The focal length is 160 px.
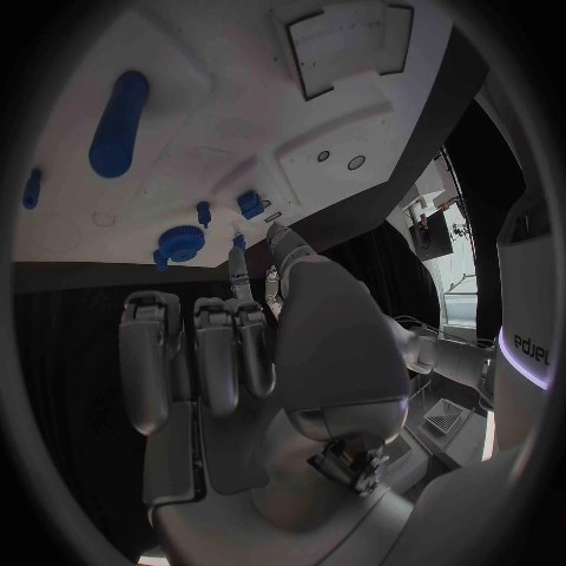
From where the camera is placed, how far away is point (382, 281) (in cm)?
114.0

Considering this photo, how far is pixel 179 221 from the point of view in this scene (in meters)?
0.15

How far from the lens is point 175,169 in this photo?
0.307 feet

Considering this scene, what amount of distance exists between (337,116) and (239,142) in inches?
3.16

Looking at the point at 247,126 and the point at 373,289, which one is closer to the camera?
the point at 247,126

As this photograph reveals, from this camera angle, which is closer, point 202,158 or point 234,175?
point 202,158

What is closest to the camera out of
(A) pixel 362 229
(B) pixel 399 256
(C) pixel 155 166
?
(C) pixel 155 166

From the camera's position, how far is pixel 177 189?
0.11m

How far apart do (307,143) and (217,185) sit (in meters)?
0.09

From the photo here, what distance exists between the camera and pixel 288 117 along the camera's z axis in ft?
0.30

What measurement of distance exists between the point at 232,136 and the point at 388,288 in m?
1.41

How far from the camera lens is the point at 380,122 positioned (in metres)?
0.10

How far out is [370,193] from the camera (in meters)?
0.26

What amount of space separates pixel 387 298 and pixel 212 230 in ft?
4.42

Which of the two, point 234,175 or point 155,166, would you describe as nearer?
point 155,166

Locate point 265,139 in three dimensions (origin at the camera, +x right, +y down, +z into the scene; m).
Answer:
(-0.011, -0.090, 0.105)

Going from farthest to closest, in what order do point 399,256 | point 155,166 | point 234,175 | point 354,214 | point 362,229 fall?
1. point 399,256
2. point 362,229
3. point 354,214
4. point 234,175
5. point 155,166

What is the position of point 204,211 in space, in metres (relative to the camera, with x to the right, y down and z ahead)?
(-0.076, -0.057, 0.144)

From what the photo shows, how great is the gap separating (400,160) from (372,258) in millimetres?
1178

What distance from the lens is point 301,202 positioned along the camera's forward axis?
0.21 metres

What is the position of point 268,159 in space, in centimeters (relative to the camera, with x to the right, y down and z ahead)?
(-1.0, -8.8, 12.5)

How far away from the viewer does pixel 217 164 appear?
11.0cm

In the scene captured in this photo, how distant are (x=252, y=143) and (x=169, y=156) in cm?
6.3
